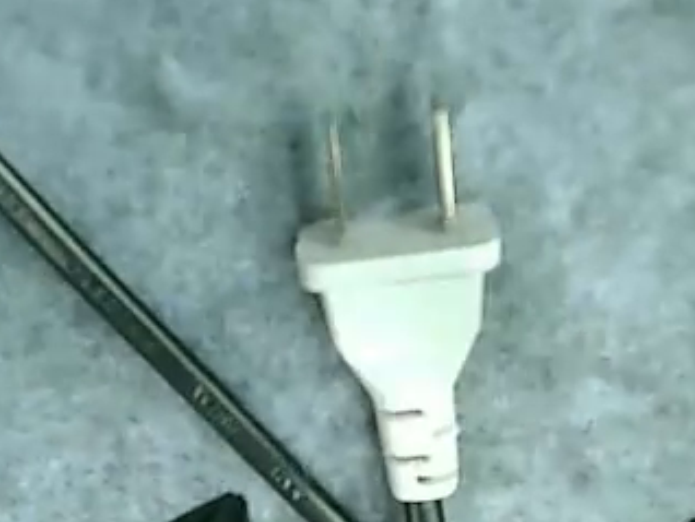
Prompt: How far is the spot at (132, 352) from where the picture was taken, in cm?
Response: 13.1 centimeters

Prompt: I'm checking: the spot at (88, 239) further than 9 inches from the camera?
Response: No

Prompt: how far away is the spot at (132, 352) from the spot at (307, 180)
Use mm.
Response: 33 millimeters

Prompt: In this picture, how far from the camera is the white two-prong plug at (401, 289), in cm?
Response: 11.8 centimeters

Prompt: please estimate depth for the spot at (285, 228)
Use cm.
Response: 12.5 centimeters

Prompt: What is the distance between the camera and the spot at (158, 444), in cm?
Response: 13.5 centimeters

